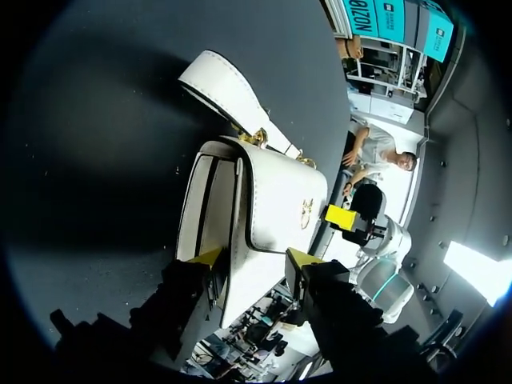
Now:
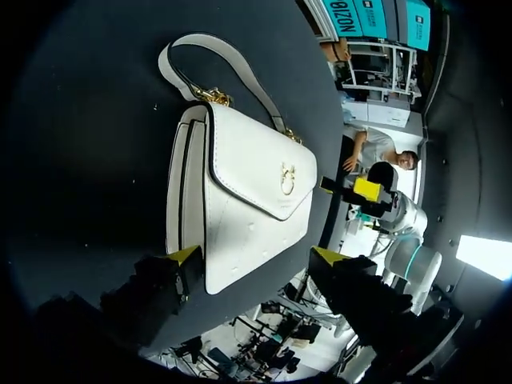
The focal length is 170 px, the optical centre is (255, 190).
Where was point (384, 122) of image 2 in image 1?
[386, 116]
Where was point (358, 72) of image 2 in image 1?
[364, 65]
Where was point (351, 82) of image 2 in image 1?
[356, 74]
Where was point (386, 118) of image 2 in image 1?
[388, 113]
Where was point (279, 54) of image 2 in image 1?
[303, 70]
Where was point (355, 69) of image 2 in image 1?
[362, 62]
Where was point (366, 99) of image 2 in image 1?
[369, 92]
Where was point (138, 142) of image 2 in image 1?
[166, 211]
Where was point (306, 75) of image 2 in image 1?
[323, 87]
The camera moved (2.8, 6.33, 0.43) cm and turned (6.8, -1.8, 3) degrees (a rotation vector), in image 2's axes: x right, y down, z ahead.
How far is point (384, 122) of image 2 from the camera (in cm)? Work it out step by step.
Same point in image 1: (386, 116)
Lens distortion: too large to triangulate
Depth ≈ 338.5 cm
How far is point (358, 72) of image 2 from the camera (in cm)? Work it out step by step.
Same point in image 1: (364, 65)
Lens distortion: too large to triangulate
Depth ≈ 222.4 cm
